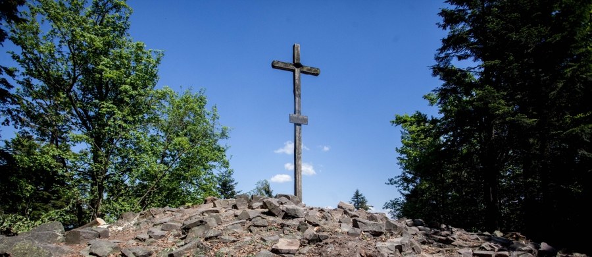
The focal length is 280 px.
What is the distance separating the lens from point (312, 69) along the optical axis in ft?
33.2

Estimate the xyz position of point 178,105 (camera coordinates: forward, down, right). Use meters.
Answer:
(17.67, -1.46, -7.36)

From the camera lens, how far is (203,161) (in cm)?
1745

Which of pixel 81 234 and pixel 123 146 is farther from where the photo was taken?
pixel 123 146

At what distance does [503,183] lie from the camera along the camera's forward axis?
16.4 meters

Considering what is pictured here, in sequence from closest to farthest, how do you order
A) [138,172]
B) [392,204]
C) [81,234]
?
[81,234] → [138,172] → [392,204]

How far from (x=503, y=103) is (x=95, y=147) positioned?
1903 cm

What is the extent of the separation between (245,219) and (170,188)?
1108 cm

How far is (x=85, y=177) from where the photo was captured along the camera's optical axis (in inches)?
556

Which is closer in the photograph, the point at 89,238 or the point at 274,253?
the point at 274,253

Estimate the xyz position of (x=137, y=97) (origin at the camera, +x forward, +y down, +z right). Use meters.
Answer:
(15.67, -1.74, -8.79)

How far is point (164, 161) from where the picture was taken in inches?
666

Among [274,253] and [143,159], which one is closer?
[274,253]

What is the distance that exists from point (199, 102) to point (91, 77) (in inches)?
235

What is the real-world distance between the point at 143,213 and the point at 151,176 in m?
6.89

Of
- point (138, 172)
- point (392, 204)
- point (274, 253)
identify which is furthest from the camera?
point (392, 204)

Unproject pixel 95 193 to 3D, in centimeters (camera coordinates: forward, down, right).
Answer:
(1346, 309, -959)

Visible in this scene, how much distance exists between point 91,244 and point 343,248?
18.6 ft

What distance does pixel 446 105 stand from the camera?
1525cm

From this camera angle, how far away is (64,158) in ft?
44.4

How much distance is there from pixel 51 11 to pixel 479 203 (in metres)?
25.9

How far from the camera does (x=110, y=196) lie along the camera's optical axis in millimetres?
14359

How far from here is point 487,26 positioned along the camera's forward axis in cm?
1302
